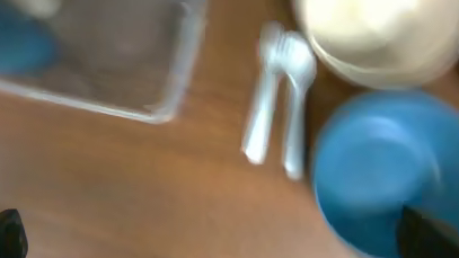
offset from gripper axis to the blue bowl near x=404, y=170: Right 22.5 cm, down 17.5 cm.
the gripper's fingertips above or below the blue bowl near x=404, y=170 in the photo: Below.
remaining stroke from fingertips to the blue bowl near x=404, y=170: 26.6 cm.
